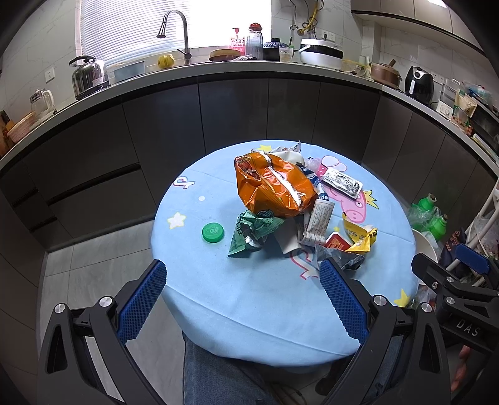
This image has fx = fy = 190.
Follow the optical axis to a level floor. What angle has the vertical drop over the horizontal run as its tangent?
~43 deg
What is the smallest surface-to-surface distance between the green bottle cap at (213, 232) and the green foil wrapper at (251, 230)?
~2.4 centimeters
